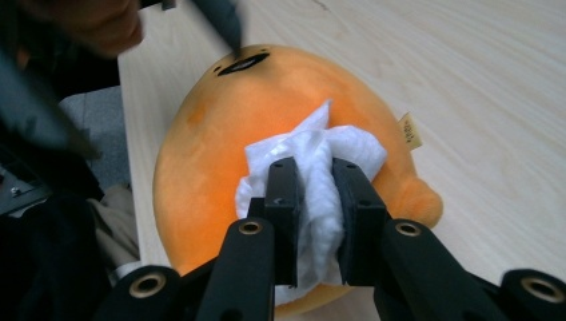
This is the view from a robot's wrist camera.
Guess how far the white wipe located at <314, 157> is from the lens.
Maybe 8.8 cm.
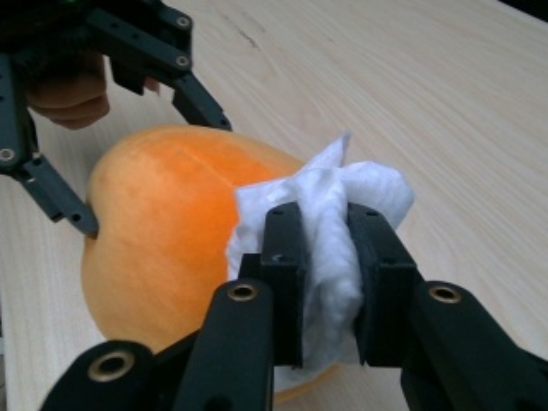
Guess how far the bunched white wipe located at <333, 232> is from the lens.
Maybe 9.0 cm.
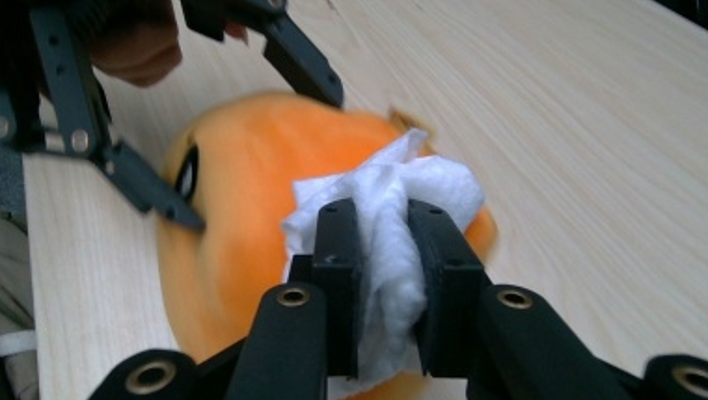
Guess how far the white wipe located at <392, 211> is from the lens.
Maybe 9.4 cm.
